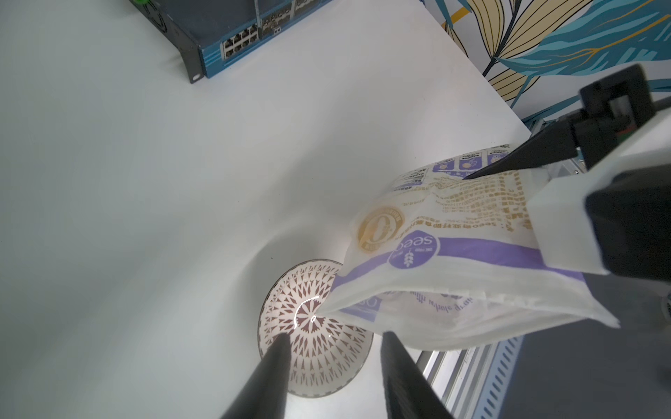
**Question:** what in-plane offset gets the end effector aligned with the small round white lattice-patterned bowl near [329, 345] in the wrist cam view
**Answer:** Left: 0.2 inches, down: 6.0 inches

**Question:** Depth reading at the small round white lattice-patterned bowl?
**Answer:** About 10.1 inches

